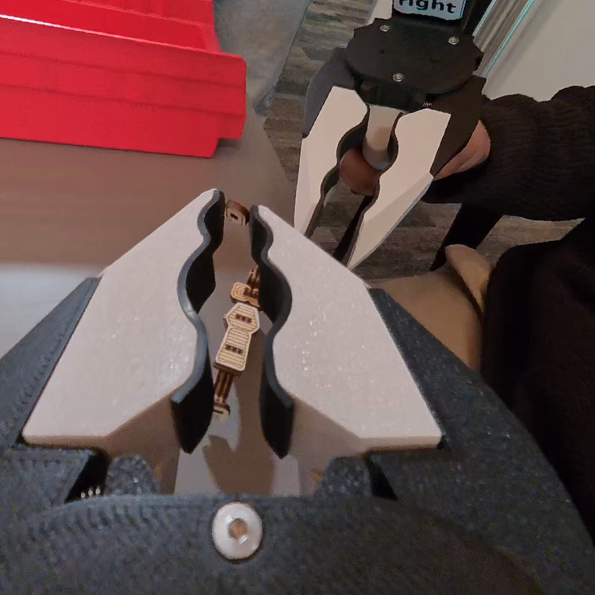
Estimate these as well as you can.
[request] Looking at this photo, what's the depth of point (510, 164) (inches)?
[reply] 13.0in
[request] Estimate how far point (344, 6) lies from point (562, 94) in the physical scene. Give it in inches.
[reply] 160.7in
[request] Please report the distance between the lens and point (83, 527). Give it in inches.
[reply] 2.0in
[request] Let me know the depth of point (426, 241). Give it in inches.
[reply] 67.2in
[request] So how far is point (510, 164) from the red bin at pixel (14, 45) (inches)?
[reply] 14.4in
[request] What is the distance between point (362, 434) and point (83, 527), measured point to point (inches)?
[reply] 1.6in
